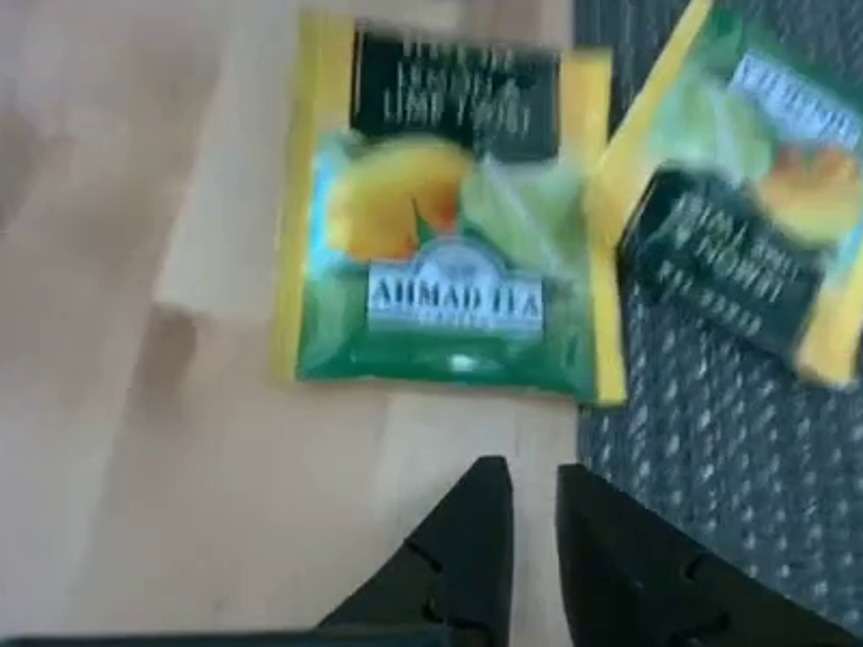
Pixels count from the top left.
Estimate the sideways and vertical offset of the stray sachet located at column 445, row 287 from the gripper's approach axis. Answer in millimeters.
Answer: 16 mm left, then 25 mm up
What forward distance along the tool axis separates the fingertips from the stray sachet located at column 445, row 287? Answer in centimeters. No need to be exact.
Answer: 3 cm
